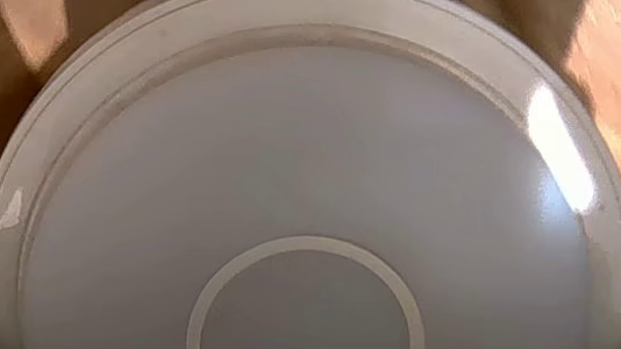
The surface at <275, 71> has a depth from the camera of 3 in.
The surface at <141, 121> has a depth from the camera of 3 in.
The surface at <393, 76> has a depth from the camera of 3 in.
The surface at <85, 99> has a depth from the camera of 3 in.
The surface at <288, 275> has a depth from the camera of 3 in.
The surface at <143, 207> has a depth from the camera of 3 in.
